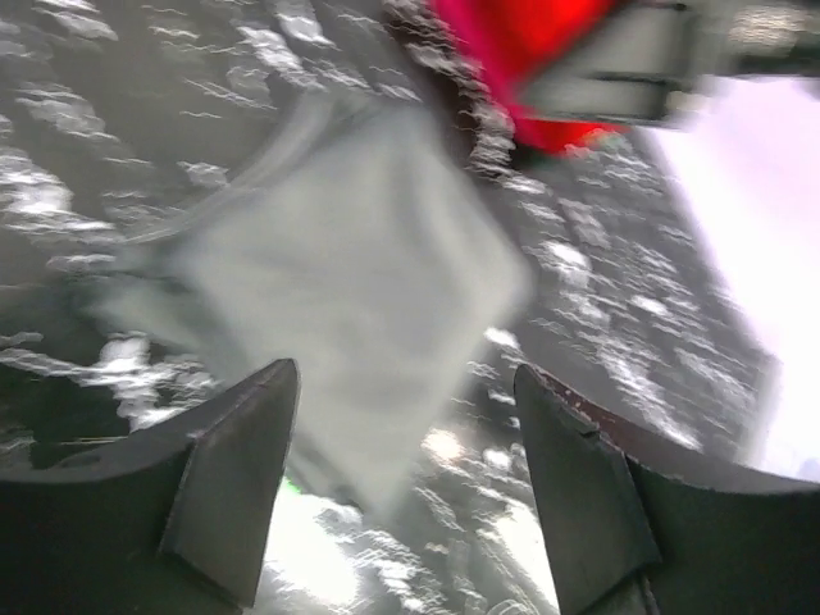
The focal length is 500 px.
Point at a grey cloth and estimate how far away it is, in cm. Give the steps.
Position in the image: (354, 259)
Opposite edges: (231, 187), (464, 378)
Span in the image = sqrt((464 - 231)^2 + (378 - 187)^2) = 301 px
Real span ≈ 20.3 cm
Depth = focal length * real span / span in the image = 500 * 20.3 / 301 = 33.7 cm
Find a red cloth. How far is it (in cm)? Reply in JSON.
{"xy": [514, 37], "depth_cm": 40.5}
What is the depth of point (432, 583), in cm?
33.1
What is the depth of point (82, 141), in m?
0.25
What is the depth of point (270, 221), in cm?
30.3
